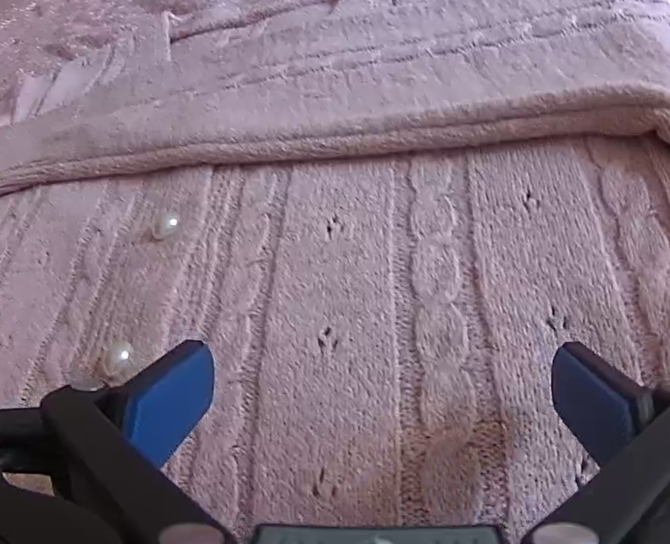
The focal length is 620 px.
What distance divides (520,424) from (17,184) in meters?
0.29

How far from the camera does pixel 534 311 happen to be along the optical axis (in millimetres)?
190

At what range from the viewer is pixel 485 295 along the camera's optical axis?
0.20 m

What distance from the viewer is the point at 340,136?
26.8cm

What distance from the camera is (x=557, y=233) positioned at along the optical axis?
205 millimetres

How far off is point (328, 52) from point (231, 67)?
6.2cm

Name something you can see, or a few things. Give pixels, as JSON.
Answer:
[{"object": "pink cable-knit cardigan", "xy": [383, 267]}]

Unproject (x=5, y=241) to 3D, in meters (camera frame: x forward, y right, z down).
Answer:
(0.295, -0.169, -0.012)

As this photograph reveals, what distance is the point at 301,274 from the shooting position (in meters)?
0.22

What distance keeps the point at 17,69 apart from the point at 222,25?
25.5 cm

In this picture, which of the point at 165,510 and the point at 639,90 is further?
the point at 639,90

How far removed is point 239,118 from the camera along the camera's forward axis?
0.30 m

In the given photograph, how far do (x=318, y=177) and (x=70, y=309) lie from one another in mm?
116

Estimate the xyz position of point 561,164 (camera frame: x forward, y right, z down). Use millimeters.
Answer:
(224, 84, -39)

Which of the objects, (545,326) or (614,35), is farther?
(614,35)

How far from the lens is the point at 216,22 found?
0.41 metres

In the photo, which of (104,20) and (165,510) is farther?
(104,20)

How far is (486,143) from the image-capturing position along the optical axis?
0.800ft
